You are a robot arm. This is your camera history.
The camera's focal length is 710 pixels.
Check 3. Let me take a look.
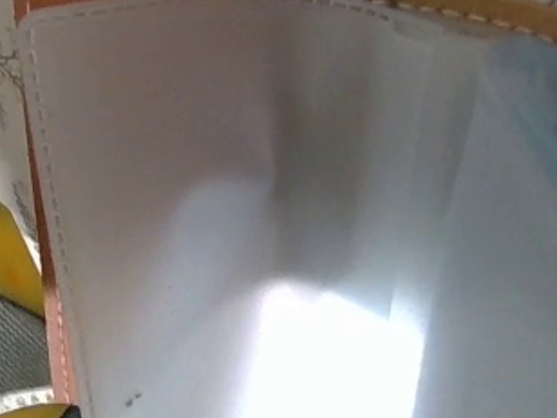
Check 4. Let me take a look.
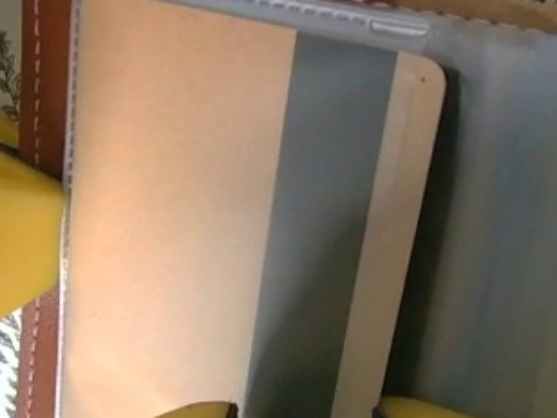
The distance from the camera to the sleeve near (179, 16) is 9.1 cm.
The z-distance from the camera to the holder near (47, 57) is 10.8 cm.
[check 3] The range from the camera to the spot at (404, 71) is 8.1 cm.
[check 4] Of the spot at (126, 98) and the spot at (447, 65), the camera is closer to the spot at (447, 65).
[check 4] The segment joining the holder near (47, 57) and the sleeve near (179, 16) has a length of 2.8 cm.
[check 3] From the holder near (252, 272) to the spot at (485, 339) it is 4.0 cm.
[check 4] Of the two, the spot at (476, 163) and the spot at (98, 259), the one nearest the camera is the spot at (476, 163).
